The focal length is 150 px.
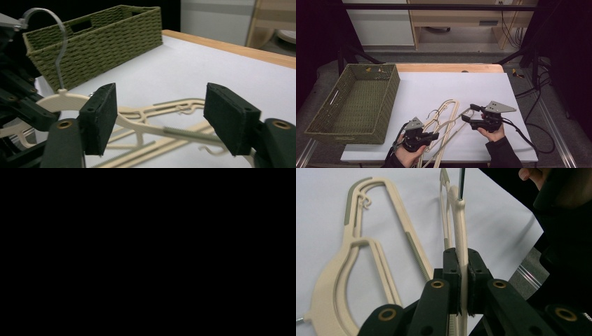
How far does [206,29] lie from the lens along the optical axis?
1546 millimetres

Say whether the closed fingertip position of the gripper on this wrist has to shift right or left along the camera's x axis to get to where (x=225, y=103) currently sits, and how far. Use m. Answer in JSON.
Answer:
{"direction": "right", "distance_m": 0.035}

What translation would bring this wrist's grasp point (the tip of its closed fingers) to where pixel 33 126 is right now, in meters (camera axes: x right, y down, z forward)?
(-0.127, 0.037, 0.043)

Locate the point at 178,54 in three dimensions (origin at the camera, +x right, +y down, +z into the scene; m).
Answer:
(0.095, -0.087, 0.460)

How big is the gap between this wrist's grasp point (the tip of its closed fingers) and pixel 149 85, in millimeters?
250

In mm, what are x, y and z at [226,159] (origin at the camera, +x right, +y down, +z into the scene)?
(107, 102, 204)

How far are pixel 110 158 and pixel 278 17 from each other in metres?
1.475

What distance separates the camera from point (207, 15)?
1.469 meters

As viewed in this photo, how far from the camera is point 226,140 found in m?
0.085

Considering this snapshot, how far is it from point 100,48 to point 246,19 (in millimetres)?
1330

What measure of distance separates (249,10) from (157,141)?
4.633 feet

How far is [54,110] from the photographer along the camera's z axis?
0.537 feet

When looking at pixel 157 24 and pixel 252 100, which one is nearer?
pixel 252 100

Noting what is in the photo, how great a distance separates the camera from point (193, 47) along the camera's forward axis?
481 mm

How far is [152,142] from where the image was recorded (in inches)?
9.29

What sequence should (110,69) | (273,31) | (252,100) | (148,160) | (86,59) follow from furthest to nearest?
1. (273,31)
2. (110,69)
3. (86,59)
4. (252,100)
5. (148,160)

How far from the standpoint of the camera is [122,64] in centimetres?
46.6

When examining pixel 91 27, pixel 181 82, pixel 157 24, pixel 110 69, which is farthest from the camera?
pixel 91 27

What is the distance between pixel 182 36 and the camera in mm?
604

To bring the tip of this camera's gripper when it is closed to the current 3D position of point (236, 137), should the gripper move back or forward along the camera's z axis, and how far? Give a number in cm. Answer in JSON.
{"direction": "back", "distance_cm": 3.6}

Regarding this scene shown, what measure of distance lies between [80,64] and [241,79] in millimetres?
383

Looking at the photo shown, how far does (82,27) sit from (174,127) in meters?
0.558

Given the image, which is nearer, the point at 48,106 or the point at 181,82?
the point at 48,106

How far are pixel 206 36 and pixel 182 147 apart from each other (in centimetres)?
158.6

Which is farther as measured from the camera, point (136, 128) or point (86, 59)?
point (86, 59)

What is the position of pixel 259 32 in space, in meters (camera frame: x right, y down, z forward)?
(1.002, -0.459, 1.350)

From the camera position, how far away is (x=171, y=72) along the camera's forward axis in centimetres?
39.1
